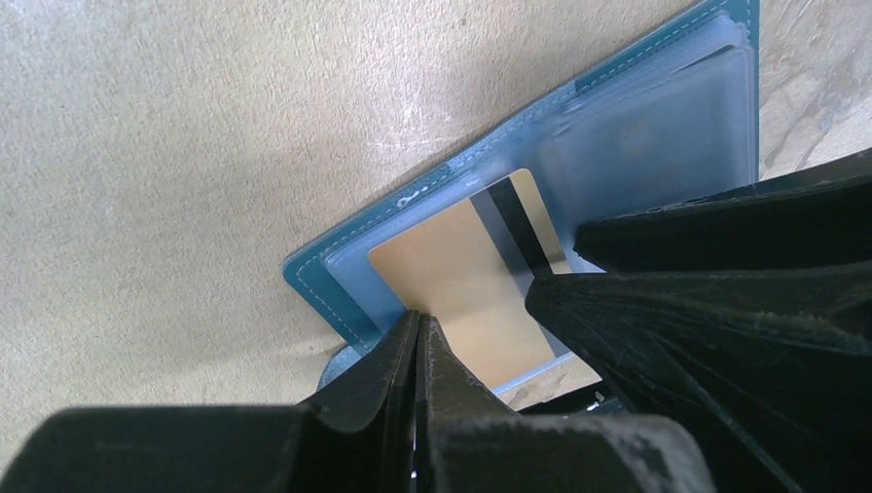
With respect to the fingers, the card holder seen at (633, 141) is located on the right.
The fingertips would draw level with the card holder seen at (633, 141) after a forward move of 3 centimetres.
From the hand's current position, the tan credit card seen at (459, 266) is to the right.
